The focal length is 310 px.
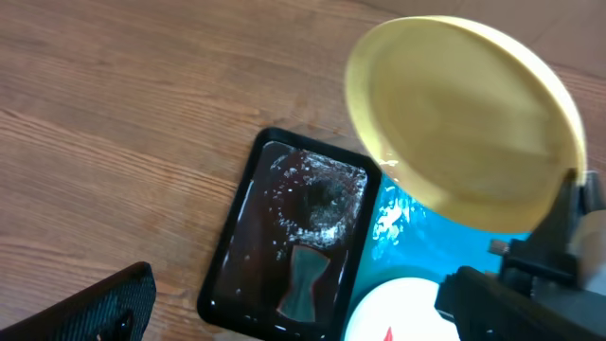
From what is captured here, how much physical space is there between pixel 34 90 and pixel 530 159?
0.636 m

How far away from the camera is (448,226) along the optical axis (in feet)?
1.505

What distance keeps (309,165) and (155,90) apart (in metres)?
0.269

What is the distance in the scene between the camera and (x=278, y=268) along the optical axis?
1.404 feet

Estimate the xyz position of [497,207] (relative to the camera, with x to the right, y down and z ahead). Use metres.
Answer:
(0.157, 0.030, 0.249)

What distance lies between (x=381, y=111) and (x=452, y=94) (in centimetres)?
7.6

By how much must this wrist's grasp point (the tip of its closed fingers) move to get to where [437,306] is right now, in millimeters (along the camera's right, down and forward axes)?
(67, 33, 55)

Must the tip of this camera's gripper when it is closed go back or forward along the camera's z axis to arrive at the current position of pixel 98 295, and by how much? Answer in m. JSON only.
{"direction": "back", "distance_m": 0.024}

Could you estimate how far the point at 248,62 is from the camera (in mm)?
502

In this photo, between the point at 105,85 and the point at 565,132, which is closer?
the point at 565,132

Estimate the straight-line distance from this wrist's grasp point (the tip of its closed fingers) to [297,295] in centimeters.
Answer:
35.3

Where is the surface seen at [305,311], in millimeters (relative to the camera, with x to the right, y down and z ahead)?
(2, 190, 417)

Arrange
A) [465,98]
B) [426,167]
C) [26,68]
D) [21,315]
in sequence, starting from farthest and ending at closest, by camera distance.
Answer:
[26,68]
[21,315]
[426,167]
[465,98]

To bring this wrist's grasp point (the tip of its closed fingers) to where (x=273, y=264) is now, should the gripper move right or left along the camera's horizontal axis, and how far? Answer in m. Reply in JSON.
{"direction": "left", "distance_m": 0.042}

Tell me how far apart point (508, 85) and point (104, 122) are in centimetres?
51.0

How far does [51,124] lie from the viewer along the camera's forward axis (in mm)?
457

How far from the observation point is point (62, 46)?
488 millimetres

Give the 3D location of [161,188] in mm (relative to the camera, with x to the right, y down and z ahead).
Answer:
(-207, 26, 445)

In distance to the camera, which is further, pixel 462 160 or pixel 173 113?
pixel 173 113

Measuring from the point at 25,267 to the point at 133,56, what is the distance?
340 millimetres

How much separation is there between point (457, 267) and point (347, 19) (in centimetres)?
44.1

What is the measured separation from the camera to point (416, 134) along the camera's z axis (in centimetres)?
27.0

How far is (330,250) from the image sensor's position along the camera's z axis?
0.438 metres

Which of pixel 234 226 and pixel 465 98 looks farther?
pixel 234 226

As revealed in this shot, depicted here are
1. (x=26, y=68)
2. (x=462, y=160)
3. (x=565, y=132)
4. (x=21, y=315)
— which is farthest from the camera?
(x=26, y=68)

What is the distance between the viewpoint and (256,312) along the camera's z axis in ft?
1.356

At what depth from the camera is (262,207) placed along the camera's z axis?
0.445m
